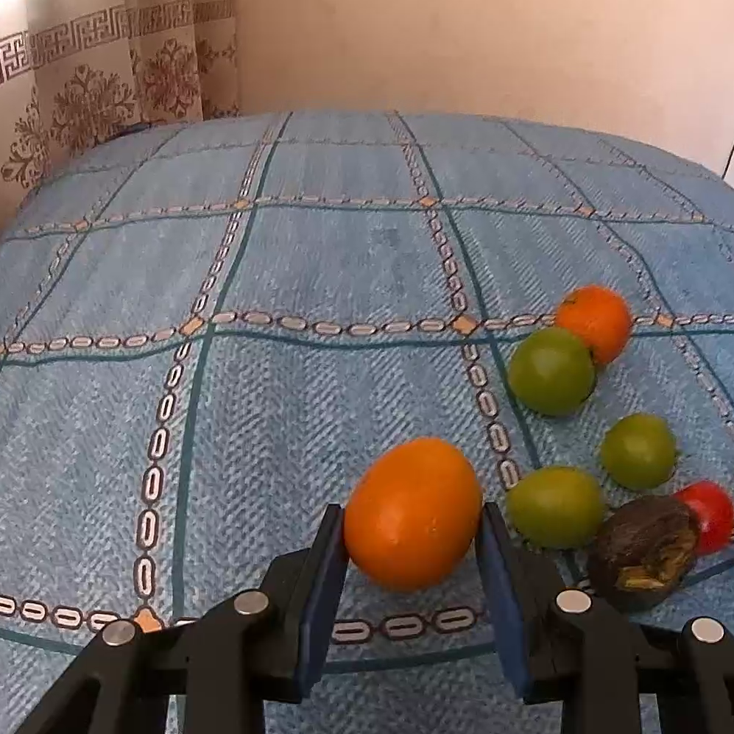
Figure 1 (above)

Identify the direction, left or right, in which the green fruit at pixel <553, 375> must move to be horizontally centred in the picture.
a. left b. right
a
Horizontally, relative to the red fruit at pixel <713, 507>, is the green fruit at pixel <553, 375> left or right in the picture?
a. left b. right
a
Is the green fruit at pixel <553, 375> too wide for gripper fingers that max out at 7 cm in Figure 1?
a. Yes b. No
b
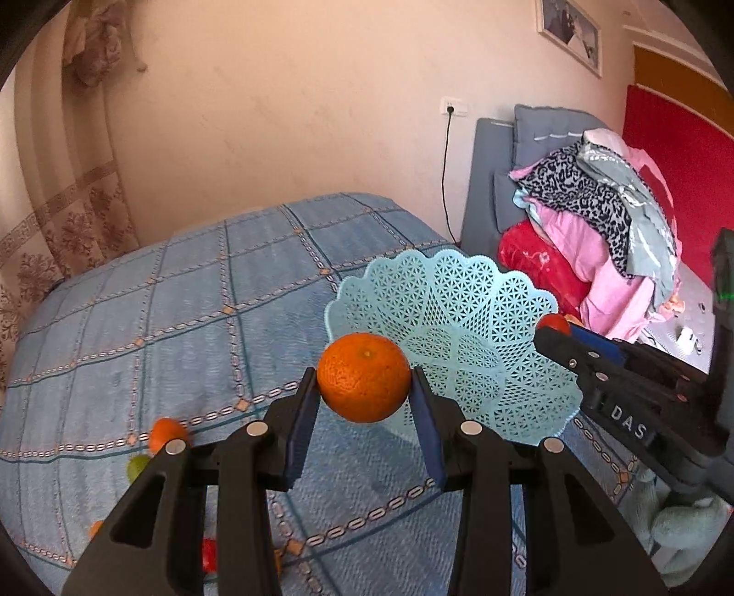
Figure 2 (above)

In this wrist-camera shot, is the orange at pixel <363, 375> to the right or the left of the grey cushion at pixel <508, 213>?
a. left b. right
a
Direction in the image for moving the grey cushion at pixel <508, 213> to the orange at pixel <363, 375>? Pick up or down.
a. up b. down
b
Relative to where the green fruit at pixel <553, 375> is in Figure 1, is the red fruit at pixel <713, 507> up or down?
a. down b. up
a
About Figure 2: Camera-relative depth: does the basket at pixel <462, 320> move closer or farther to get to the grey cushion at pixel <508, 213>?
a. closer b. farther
b
